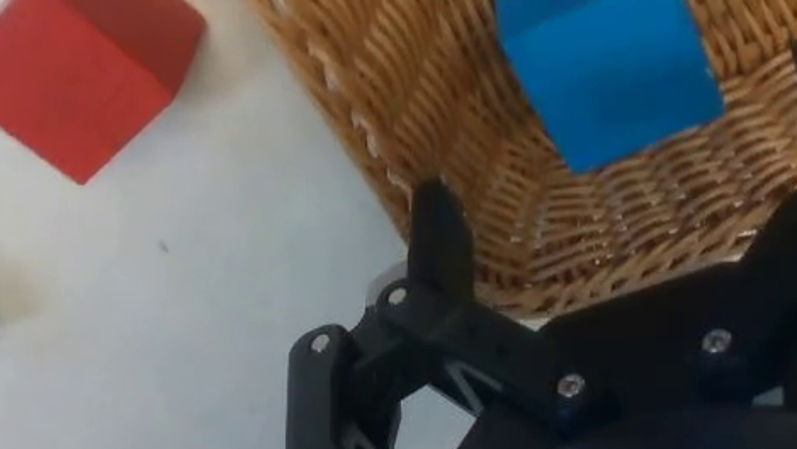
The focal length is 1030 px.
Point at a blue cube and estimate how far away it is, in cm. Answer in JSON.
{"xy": [600, 39], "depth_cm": 28.0}
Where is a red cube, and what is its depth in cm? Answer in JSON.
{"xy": [87, 51], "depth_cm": 29.6}
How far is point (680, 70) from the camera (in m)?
0.29
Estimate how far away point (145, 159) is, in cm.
37.9
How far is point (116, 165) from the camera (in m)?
0.38
